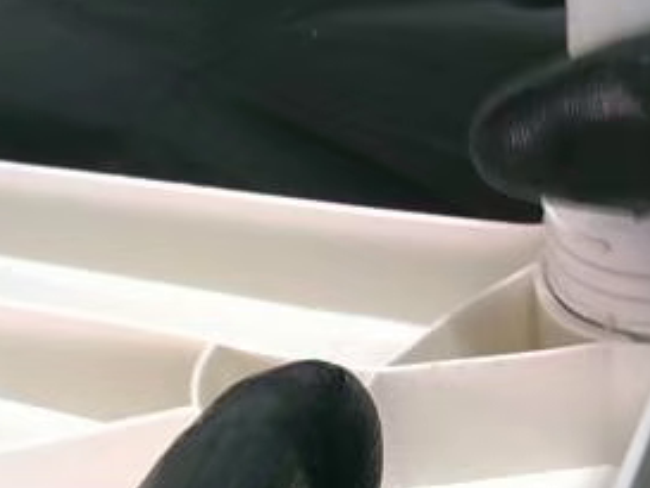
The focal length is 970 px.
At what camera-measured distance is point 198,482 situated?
0.071 metres

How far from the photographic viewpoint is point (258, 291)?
0.246 m

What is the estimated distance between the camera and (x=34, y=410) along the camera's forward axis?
226mm

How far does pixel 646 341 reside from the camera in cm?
17.2

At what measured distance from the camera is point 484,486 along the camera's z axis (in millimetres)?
181

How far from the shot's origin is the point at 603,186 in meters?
0.150

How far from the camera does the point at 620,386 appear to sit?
0.174 metres
